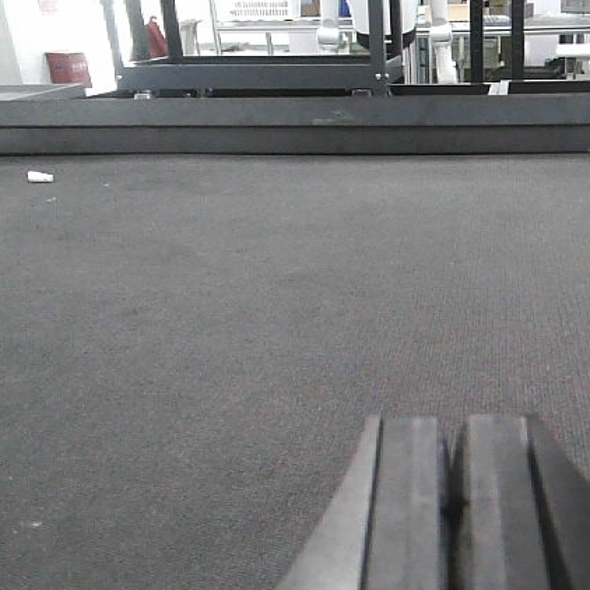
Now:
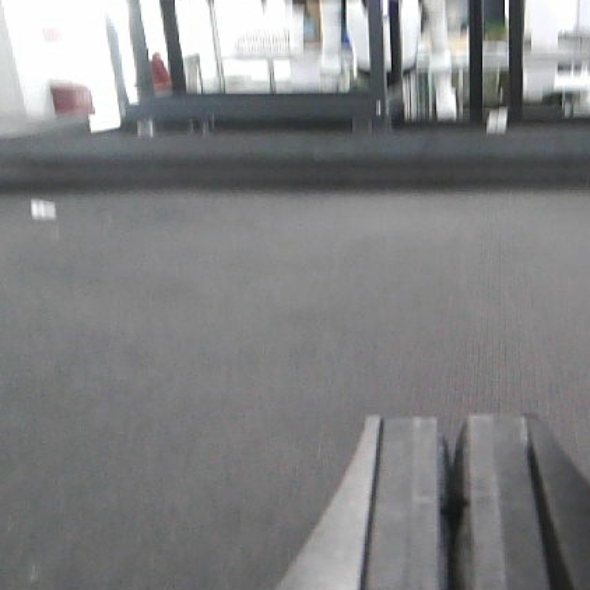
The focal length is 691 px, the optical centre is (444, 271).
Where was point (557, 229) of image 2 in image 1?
[558, 194]
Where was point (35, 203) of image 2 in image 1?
[32, 167]
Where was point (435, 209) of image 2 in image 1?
[435, 174]
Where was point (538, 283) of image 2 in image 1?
[539, 247]
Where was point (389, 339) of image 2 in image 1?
[389, 301]
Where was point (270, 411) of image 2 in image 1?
[270, 372]
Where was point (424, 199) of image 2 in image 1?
[424, 164]
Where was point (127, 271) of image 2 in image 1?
[125, 236]
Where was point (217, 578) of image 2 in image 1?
[218, 532]
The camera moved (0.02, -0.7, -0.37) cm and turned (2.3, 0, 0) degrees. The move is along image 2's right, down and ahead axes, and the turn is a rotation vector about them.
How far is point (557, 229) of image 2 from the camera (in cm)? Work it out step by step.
Match in image 1: (558, 194)
Lens distortion: small
With the camera's turn undone = (558, 194) rotated by (-2.3, 0, 0) degrees = (558, 222)
Shift in y = 222 − 229 = -7 px, too small to triangulate
Depth ≈ 76.7 cm
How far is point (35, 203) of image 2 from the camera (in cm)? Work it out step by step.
Match in image 1: (32, 167)
Lens distortion: small
With the camera's turn undone = (32, 167) rotated by (-2.3, 0, 0) degrees = (34, 195)
Shift in y = 195 − 203 = -8 px, too small to triangulate
Depth ≈ 93.5 cm
